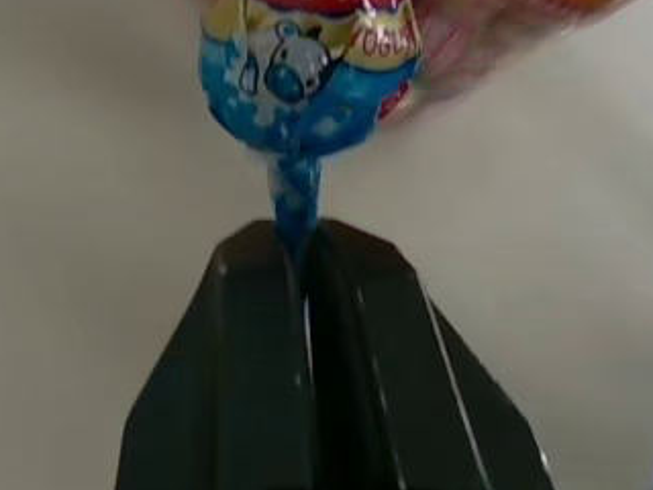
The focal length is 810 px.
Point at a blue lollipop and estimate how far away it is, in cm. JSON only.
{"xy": [311, 45], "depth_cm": 9.2}
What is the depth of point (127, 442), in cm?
6.6
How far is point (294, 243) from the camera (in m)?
0.098
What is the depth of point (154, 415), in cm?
6.7
